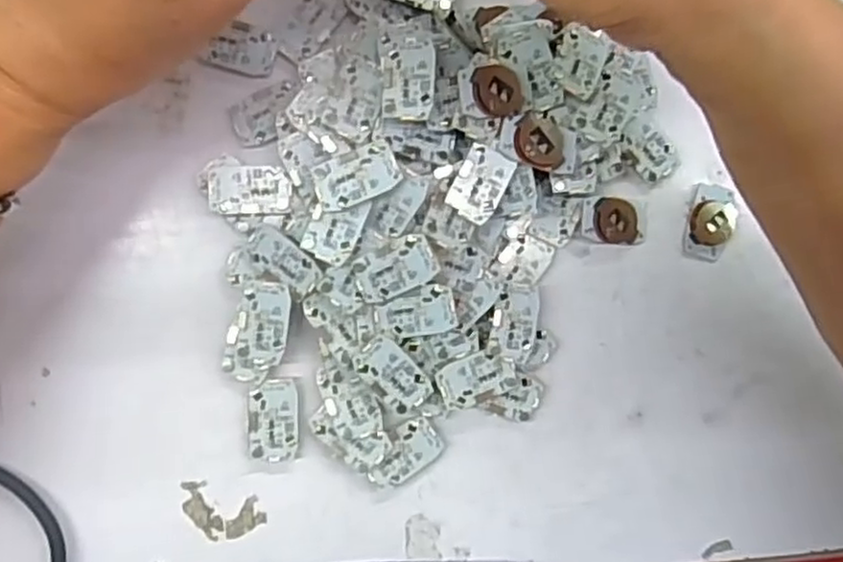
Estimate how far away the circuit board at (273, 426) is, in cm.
26.9
